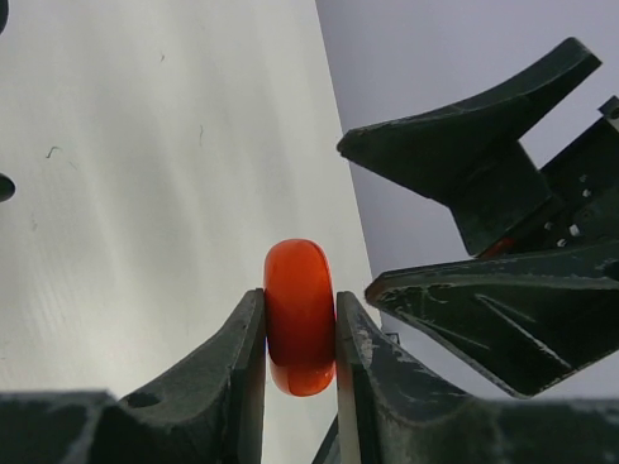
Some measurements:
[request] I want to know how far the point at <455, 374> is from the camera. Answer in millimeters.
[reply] 800
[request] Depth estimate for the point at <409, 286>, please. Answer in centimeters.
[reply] 16.5
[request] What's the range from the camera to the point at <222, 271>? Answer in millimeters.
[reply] 358
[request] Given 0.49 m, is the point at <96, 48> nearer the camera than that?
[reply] Yes
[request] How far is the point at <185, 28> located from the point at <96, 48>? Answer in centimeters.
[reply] 10.2
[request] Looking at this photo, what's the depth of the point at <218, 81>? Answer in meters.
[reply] 0.394
